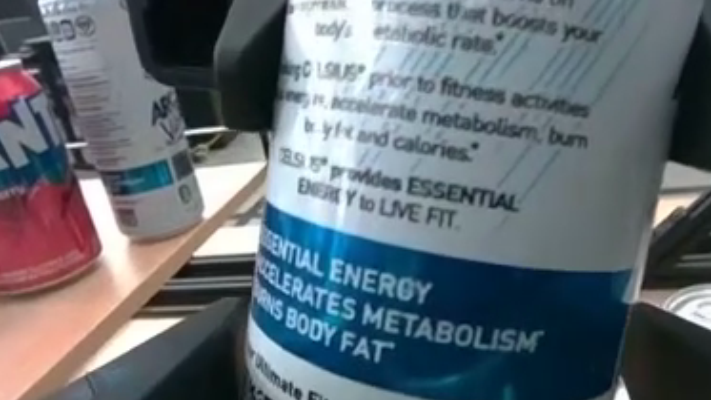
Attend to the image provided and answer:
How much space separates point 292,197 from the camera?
2.95 inches

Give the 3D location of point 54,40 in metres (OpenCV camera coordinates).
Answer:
(-0.169, -0.089, 0.355)

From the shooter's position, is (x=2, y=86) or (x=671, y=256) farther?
(x=671, y=256)

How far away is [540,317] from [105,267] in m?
0.346

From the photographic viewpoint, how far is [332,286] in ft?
0.235

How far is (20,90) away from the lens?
32.7 centimetres

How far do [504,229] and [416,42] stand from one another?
2.2cm

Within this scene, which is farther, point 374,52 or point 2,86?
point 2,86

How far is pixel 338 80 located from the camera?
2.77 inches

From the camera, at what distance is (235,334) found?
9.6cm

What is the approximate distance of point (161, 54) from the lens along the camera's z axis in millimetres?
152

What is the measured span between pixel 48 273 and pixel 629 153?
34.5 cm

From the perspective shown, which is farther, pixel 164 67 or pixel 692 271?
pixel 692 271

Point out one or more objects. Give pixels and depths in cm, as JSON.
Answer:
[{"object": "can", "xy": [460, 197], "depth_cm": 6.6}]

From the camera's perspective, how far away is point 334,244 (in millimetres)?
71

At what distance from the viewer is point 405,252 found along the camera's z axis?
0.223ft

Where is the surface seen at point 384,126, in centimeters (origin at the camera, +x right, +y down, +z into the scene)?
(0.3, -0.8, 6.8)

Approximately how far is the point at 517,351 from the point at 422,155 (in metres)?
0.025
